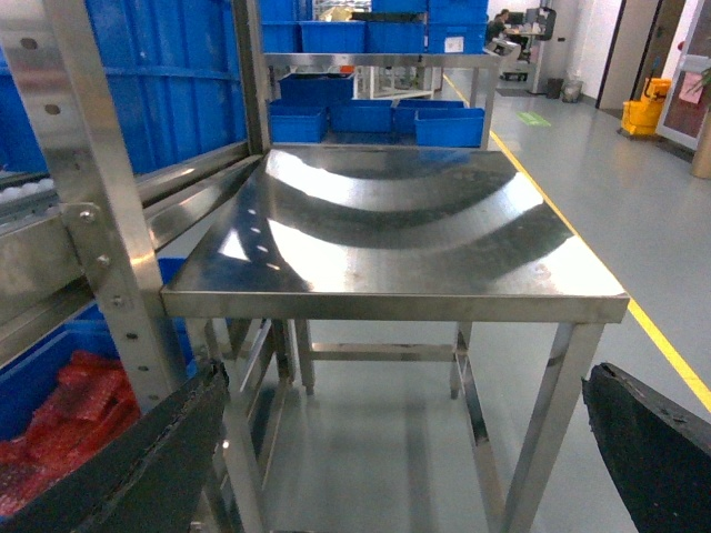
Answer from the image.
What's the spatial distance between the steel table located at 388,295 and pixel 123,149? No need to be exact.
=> I get 31 cm.
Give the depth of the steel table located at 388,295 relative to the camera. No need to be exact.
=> Approximately 51 cm.
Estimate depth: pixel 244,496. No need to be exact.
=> Roughly 76 cm.
